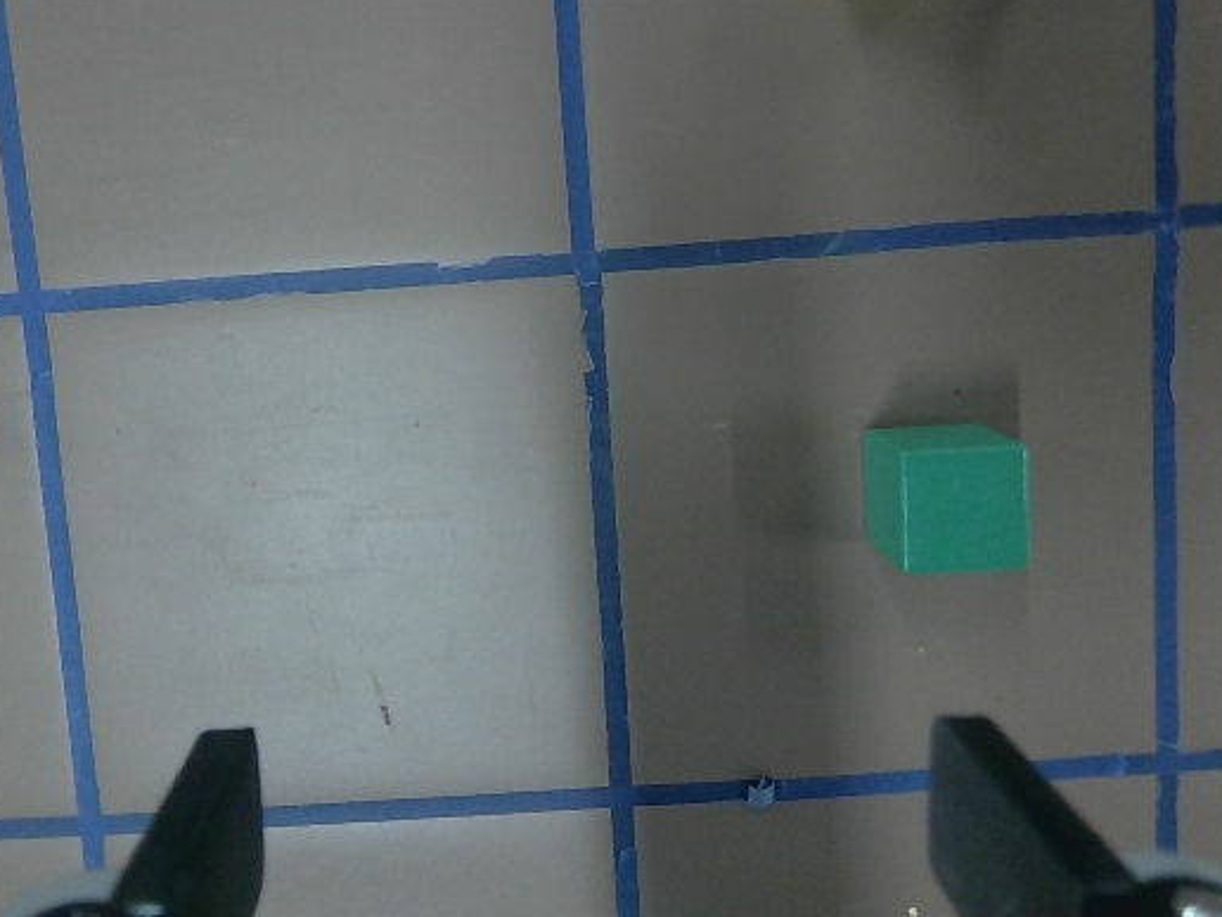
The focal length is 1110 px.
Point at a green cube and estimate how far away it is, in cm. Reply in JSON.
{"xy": [950, 484], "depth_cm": 42.1}
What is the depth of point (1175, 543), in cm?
48.0
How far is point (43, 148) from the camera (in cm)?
46.5
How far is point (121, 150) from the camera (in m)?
0.47
